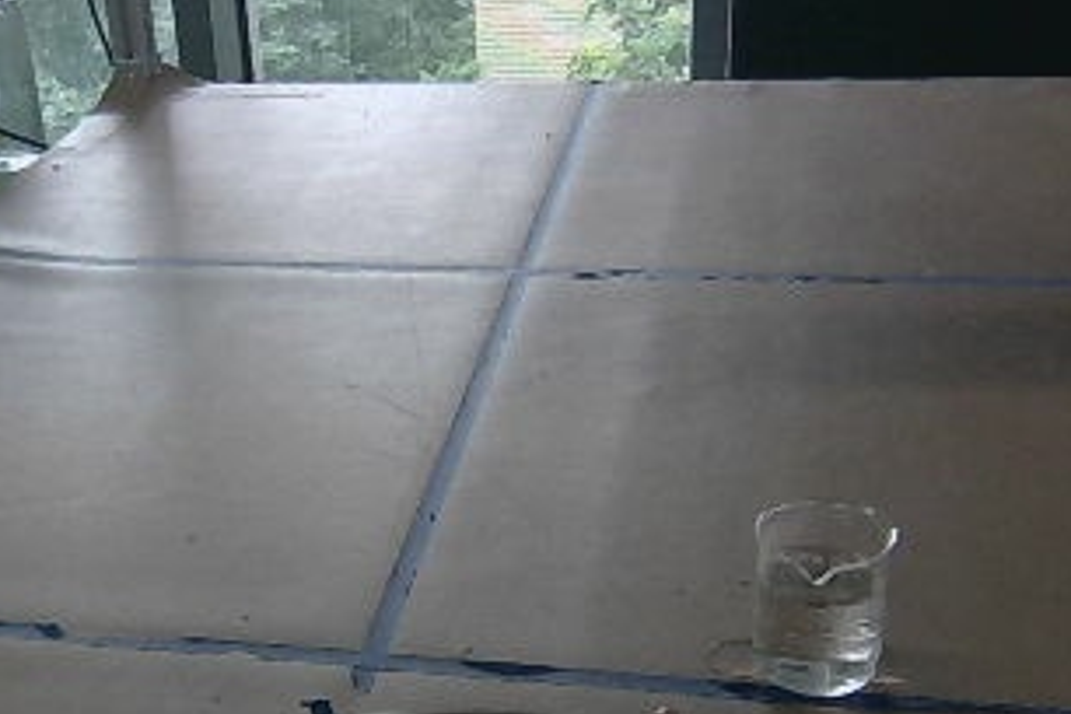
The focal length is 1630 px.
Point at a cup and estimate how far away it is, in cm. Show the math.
Pixel: (824, 649)
Endpoints: (758, 596), (884, 600)
Span in the image = √((884 − 758)² + (600 − 596)²) = 126 px
Actual span ≈ 4.4 cm
Distance from the camera = focal length × actual span ÷ span in the image = 1630 × 4.4 ÷ 126 = 56.9 cm
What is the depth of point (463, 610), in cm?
65.1
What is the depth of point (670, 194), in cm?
104.3
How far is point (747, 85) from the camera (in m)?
1.238
